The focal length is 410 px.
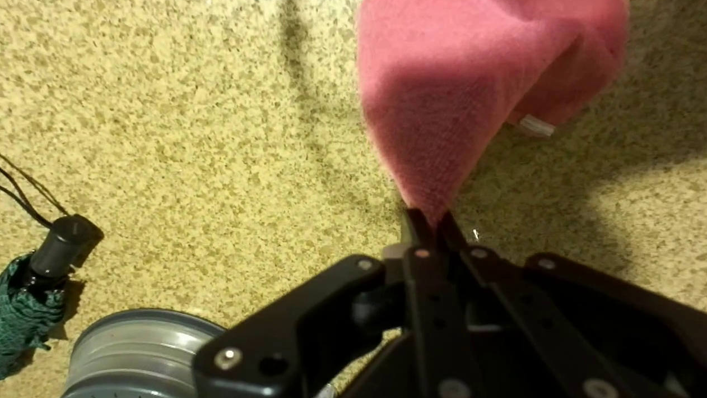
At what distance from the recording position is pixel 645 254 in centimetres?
39.5

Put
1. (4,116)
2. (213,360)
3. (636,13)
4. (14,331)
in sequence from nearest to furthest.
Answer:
1. (213,360)
2. (636,13)
3. (4,116)
4. (14,331)

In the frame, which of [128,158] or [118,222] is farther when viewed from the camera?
[118,222]

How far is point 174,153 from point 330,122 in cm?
15.0

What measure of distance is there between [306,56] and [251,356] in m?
0.295

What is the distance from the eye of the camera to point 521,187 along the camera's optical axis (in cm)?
37.4

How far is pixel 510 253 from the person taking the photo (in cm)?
40.4

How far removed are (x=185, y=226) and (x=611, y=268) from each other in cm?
42.7

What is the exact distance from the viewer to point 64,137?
1.264 feet

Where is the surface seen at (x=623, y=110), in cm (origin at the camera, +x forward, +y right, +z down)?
(33.9, 22.4, -7.4)

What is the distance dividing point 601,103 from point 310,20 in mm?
248

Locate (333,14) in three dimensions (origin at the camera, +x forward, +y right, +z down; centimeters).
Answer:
(32.4, -1.6, -14.5)

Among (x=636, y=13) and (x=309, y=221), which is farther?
(x=309, y=221)

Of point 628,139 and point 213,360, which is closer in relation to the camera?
point 213,360

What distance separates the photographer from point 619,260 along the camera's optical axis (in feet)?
1.312

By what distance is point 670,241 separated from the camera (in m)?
0.387

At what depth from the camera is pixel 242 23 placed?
13.07 inches

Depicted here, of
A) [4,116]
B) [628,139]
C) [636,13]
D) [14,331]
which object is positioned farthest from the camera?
[14,331]

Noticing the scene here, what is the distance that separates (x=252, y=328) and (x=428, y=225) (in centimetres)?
8.6

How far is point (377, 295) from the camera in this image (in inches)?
4.70

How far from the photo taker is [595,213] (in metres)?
0.381

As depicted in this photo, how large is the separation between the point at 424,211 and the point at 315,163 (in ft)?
0.753

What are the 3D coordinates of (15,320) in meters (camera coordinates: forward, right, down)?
(0.414, -0.338, 0.122)
